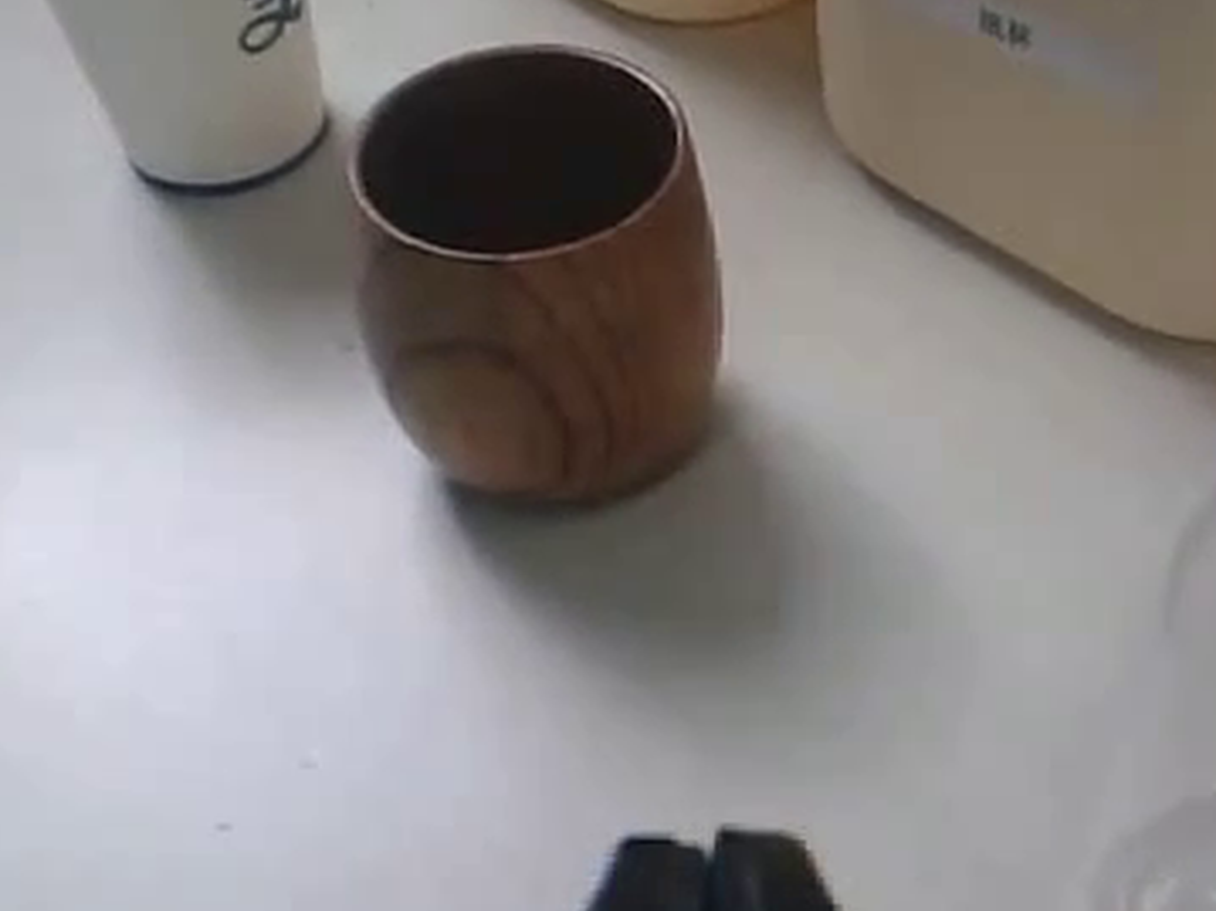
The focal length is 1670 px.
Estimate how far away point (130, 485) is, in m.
0.371
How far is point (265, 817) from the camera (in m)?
0.315
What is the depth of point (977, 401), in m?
0.376
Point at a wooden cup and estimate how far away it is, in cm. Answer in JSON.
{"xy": [540, 255], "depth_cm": 29.7}
